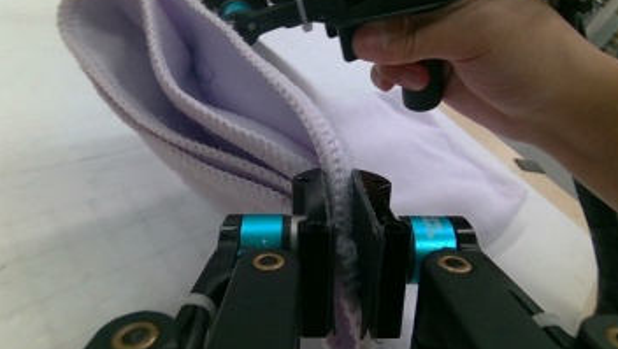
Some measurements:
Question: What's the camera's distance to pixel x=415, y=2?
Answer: ~0.147 meters

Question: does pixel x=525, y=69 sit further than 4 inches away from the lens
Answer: Yes

